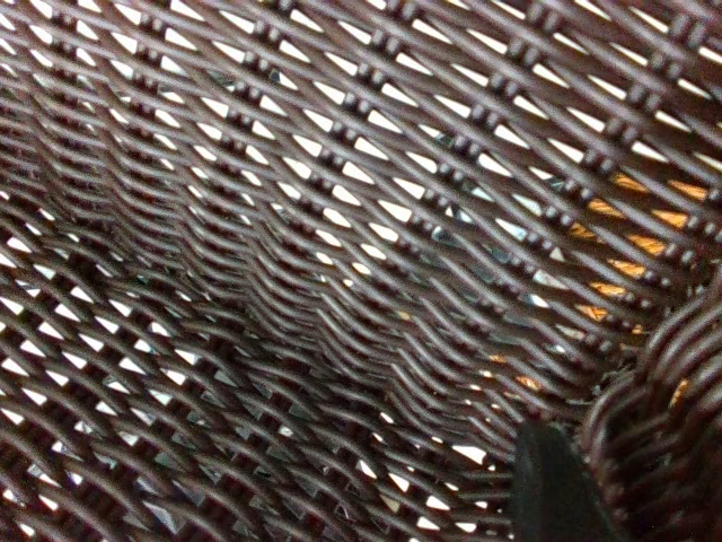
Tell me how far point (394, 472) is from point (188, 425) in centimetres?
5.9

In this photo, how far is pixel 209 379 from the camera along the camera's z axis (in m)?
0.203

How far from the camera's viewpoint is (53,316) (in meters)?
0.211

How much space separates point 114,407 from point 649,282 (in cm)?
14.3

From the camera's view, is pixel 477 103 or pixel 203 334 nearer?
pixel 477 103

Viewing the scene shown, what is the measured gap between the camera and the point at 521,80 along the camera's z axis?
0.473 ft

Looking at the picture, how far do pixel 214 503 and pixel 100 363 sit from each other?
0.182 ft

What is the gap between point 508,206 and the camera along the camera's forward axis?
0.154 metres

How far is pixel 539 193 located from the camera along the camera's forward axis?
0.151 meters

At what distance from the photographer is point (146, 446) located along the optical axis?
0.611ft

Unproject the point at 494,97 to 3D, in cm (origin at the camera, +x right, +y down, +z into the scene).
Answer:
(3.0, -3.8, 14.7)

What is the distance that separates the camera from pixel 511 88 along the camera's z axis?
146mm

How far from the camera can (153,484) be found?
0.179 m

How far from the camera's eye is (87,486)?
0.179 metres

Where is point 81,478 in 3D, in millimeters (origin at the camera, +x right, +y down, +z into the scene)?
(-71, 52, 180)

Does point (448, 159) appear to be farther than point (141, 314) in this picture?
No

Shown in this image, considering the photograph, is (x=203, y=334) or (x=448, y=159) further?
(x=203, y=334)

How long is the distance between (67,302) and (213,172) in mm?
70

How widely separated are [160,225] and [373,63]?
0.297 feet

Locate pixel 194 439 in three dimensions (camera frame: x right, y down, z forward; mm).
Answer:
(-44, 45, 189)
